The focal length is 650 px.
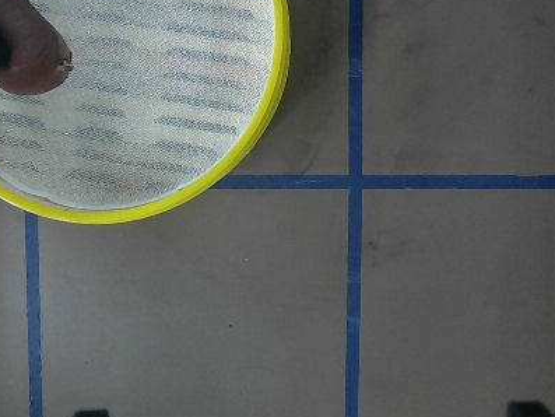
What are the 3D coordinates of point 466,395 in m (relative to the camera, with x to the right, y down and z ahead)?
(0.140, 0.139, 0.493)

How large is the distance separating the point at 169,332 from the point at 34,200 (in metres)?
0.172

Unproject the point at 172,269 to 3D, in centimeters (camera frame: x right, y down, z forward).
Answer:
(-7.9, 4.6, 48.7)

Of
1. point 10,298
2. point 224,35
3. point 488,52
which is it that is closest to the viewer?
point 224,35

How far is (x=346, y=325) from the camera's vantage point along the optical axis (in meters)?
0.488

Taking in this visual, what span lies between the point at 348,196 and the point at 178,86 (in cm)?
15.5

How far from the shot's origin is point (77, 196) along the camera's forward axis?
15.09 inches

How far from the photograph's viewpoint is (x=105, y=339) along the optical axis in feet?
1.627

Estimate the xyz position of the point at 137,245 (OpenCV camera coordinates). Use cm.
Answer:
(-10.5, 2.8, 48.5)

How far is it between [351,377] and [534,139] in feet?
0.721

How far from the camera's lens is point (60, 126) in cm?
39.2

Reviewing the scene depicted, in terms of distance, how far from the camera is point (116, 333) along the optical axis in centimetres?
49.5

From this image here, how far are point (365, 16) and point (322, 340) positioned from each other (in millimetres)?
240

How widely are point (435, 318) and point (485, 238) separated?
69 mm

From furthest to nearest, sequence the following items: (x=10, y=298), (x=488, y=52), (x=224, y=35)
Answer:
(x=10, y=298) → (x=488, y=52) → (x=224, y=35)

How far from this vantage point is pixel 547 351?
486 mm

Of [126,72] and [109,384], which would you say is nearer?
[126,72]

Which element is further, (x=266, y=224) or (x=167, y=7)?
(x=266, y=224)

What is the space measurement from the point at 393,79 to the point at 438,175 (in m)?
0.077

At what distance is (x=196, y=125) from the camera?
392 millimetres

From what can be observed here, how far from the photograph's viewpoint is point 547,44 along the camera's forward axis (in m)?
0.456

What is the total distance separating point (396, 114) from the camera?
1.528ft

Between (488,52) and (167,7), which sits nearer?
(167,7)
